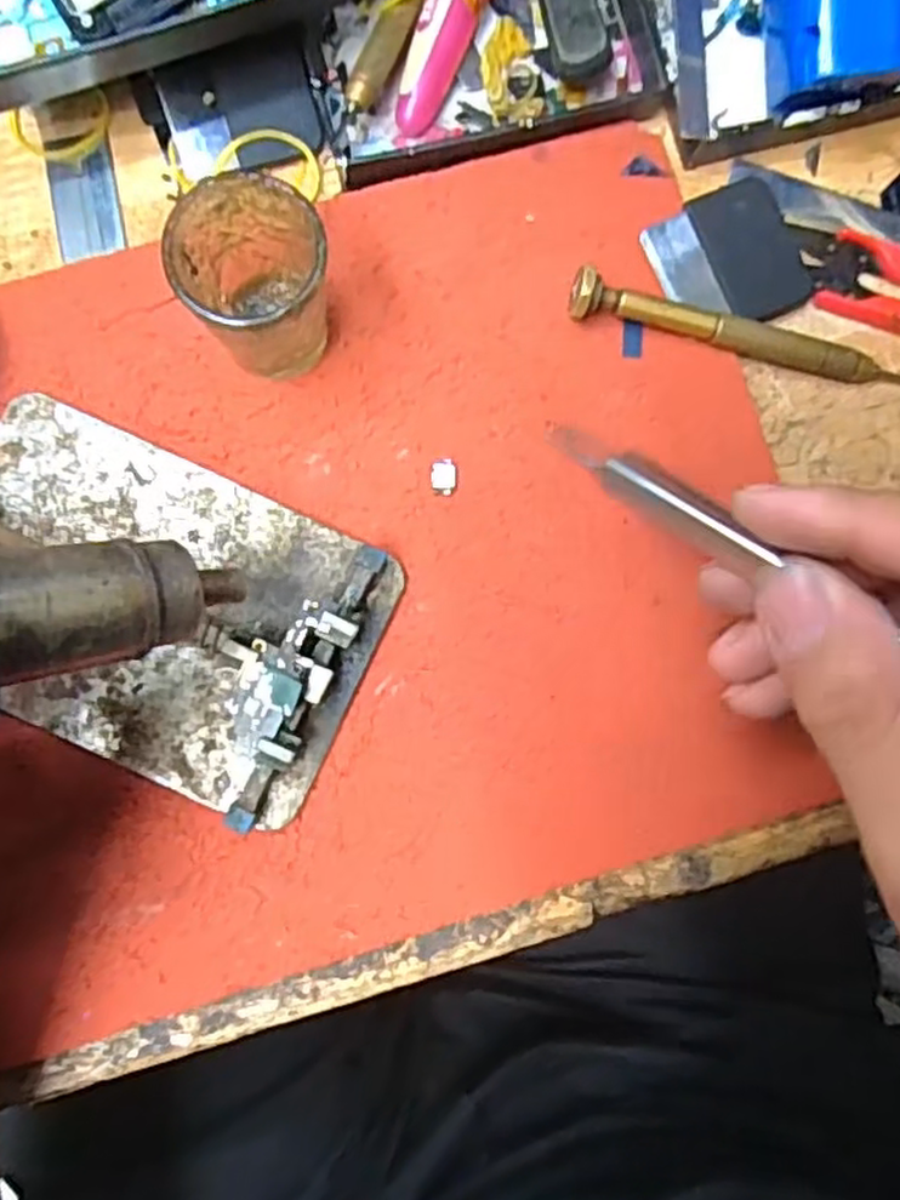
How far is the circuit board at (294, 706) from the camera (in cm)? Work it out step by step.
Opposite edges: (366, 545), (227, 827)
True span: about 8.2 cm
Span in the image = sqrt((366 - 227)^2 + (827 - 545)^2) = 314 px
Focal length: about 870 px
Depth = focal length * true span / span in the image = 870 * 8.2 / 314 = 22.7 cm
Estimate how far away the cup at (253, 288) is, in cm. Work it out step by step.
Opposite edges: (261, 172), (262, 377)
True span: about 5.2 cm
Span in the image = sqrt((262 - 261)^2 + (377 - 172)^2) = 205 px
Depth = focal length * true span / span in the image = 870 * 5.2 / 205 = 22.1 cm
